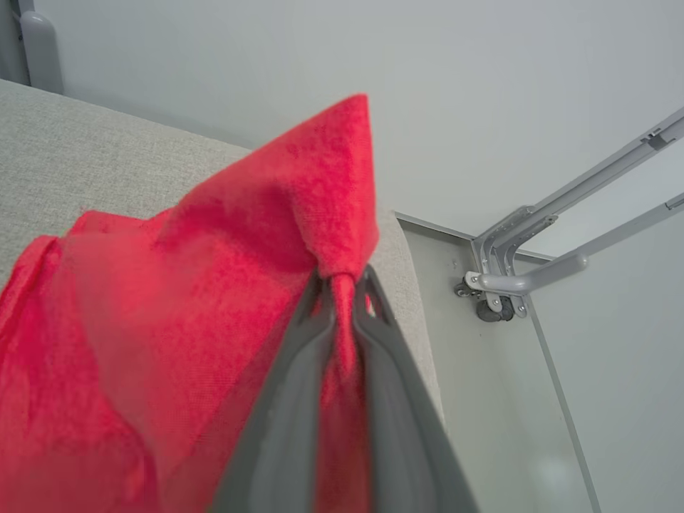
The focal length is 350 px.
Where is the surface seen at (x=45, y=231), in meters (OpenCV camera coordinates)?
(-0.180, -0.015, 0.209)

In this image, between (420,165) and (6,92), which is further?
(420,165)

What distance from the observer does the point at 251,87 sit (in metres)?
0.548

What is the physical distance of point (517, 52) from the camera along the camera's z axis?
1.773 ft

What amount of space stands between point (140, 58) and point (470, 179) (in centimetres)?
64.0

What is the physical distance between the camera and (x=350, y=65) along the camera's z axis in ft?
1.754

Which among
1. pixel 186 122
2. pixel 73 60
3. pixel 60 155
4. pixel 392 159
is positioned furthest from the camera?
pixel 392 159

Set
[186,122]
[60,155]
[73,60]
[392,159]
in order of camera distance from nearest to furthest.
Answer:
[60,155], [73,60], [186,122], [392,159]

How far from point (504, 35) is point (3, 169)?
0.621 meters

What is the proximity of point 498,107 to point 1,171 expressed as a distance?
0.691m

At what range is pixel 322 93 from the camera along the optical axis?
56.9 cm

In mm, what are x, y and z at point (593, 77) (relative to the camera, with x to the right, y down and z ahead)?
(421, -300, 558)

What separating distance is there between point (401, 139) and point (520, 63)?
230mm

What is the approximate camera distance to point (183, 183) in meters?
0.277

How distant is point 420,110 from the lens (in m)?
0.618

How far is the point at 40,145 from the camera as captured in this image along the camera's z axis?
238 millimetres

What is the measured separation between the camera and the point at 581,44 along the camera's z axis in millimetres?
532

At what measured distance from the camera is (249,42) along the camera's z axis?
0.488 m

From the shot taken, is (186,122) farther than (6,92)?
Yes

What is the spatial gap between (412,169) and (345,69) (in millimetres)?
272

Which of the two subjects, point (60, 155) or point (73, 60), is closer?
point (60, 155)

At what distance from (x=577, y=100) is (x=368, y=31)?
15.45 inches

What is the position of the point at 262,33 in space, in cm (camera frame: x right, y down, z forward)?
(-11.1, -31.2, 48.0)
